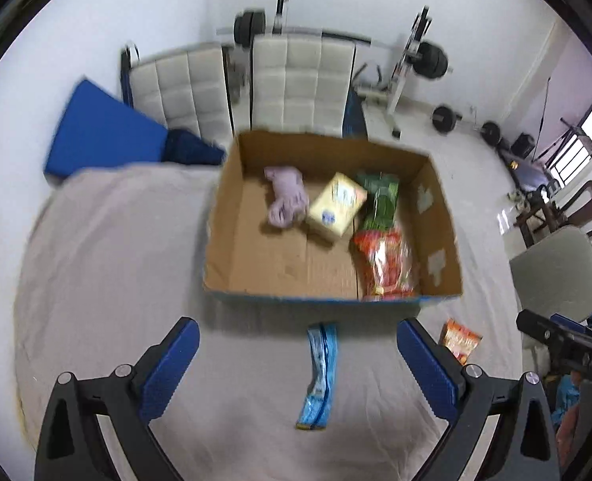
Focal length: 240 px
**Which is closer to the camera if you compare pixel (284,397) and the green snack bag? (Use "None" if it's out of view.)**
pixel (284,397)

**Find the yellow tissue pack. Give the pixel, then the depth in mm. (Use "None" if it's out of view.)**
(337,206), 417 millimetres

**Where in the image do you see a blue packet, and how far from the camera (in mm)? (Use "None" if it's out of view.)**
(320,377), 328 millimetres

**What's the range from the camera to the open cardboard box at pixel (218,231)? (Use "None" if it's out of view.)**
347 millimetres

